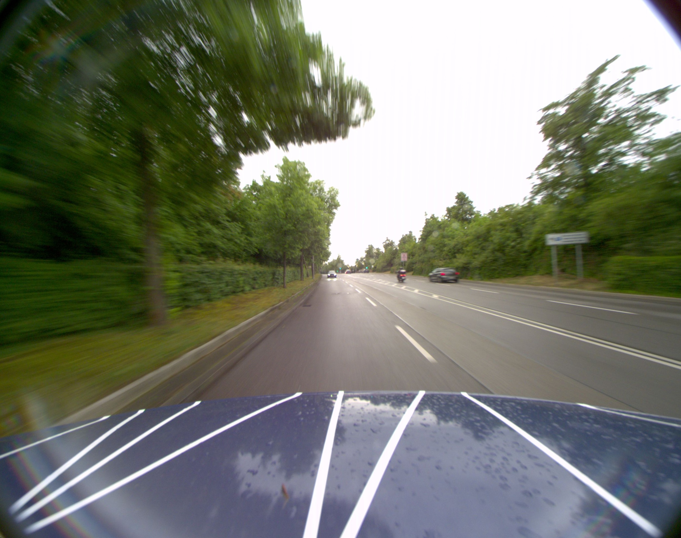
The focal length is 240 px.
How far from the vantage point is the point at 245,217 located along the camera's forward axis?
19.5 m

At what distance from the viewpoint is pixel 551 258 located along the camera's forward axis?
53.1ft

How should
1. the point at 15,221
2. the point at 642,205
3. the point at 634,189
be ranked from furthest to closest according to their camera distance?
the point at 634,189, the point at 642,205, the point at 15,221

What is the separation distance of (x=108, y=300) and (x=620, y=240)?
18.4 metres

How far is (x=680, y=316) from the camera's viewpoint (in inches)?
274

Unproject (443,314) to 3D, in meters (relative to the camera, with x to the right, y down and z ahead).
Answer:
(3.60, 1.50, 8.42)

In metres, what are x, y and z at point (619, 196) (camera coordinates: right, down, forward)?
(14.77, -4.01, 12.70)

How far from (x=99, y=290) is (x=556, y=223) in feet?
74.0

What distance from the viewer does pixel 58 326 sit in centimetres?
336

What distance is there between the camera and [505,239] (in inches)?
785

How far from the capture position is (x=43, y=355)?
126 inches

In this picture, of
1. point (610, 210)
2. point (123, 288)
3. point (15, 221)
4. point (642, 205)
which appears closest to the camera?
point (123, 288)

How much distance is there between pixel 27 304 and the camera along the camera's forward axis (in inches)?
125

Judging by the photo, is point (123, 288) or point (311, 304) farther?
point (311, 304)

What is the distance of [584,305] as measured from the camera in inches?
360

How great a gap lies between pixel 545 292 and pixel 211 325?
16887 millimetres

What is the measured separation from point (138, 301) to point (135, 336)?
728 millimetres

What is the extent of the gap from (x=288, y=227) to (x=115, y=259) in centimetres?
719

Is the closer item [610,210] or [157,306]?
[157,306]

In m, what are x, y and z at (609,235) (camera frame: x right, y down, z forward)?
(12.97, -1.73, 11.56)

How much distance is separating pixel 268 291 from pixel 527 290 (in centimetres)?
1523

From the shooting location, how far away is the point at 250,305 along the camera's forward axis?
8500 mm

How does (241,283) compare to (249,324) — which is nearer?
(249,324)
